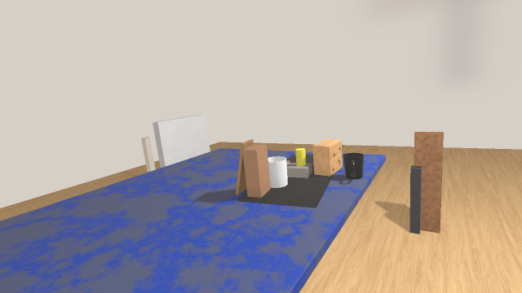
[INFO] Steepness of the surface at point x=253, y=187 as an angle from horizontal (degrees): 90
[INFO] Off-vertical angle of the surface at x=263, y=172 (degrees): 0
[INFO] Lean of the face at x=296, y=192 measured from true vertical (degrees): 90
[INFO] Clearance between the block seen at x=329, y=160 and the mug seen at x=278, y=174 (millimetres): 130
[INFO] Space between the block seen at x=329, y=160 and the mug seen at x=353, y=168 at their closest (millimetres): 44
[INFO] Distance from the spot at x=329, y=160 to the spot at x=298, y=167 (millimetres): 121
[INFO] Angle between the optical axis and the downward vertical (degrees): 79
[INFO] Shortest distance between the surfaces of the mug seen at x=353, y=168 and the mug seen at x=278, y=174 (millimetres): 210
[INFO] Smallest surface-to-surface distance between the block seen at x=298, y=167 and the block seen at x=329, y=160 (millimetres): 15
